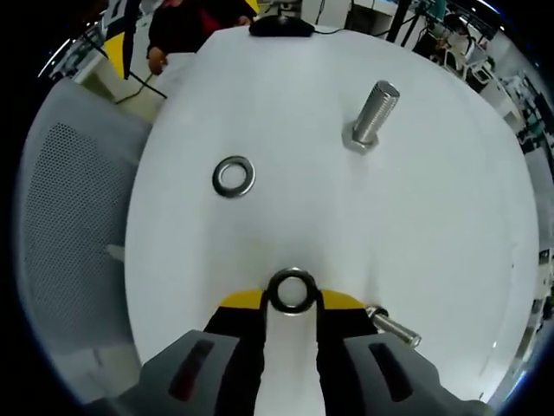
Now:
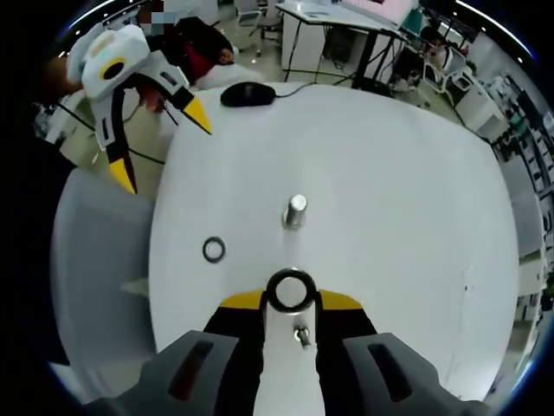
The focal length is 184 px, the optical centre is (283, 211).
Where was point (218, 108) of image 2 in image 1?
[247, 38]
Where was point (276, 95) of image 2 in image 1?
[315, 31]
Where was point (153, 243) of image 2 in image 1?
[140, 177]
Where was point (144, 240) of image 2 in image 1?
[130, 175]
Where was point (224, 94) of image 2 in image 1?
[254, 25]
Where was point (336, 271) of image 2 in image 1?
[416, 219]
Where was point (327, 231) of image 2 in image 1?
[401, 163]
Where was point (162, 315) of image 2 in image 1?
[140, 289]
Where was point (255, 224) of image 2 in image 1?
[303, 140]
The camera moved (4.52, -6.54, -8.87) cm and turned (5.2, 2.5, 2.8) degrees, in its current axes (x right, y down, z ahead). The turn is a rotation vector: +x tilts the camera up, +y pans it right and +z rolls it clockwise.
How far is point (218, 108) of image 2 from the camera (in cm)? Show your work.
In image 1: (247, 38)
Lens distortion: too large to triangulate
Depth ≈ 31.7 cm
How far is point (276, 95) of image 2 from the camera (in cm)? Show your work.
In image 1: (315, 31)
Lens distortion: too large to triangulate
Depth ≈ 32.1 cm
